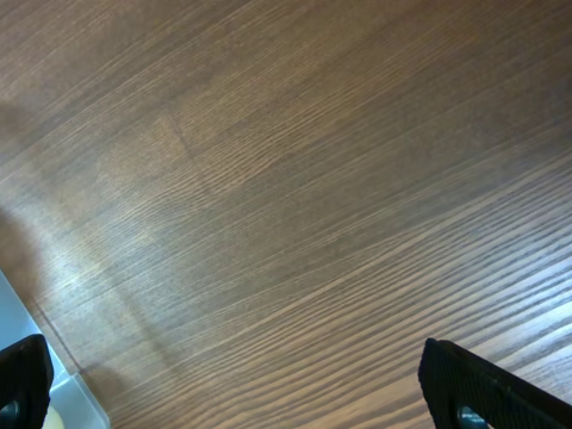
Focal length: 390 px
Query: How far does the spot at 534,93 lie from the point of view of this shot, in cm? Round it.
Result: From where the picture was taken, the spot at 534,93 is about 34 cm away.
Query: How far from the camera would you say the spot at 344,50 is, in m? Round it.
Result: The spot at 344,50 has a depth from the camera of 0.34 m.
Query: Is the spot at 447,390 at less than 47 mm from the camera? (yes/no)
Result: no
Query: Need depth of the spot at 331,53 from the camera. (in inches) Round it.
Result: From the lens, the spot at 331,53 is about 14 in away.
